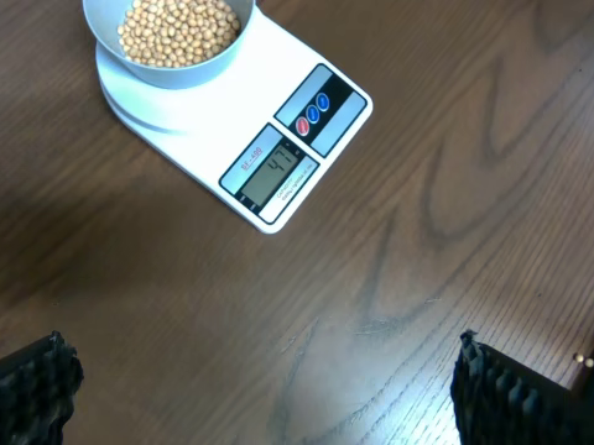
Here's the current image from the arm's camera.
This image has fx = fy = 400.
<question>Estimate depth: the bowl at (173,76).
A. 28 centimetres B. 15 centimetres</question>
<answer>A</answer>
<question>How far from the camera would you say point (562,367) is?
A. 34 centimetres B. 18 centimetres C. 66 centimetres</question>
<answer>A</answer>
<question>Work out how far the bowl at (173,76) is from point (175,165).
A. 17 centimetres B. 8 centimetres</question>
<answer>B</answer>
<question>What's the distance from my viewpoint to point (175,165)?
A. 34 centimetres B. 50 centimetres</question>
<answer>A</answer>
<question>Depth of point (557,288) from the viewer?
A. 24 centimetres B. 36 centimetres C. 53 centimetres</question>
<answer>B</answer>
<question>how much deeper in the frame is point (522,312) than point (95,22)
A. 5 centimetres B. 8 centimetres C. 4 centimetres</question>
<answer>B</answer>
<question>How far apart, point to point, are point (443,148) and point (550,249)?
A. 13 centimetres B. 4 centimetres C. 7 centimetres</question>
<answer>A</answer>
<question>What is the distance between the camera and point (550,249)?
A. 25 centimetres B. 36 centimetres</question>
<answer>B</answer>
